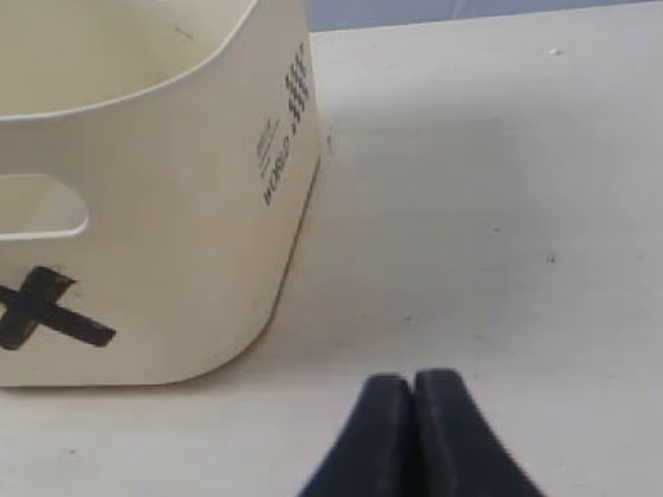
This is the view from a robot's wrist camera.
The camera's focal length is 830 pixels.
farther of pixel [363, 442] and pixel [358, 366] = pixel [358, 366]
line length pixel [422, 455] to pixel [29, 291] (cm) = 27
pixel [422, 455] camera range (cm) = 10
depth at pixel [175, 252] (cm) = 32
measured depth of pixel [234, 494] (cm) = 33
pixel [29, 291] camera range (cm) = 34
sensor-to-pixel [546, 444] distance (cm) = 32
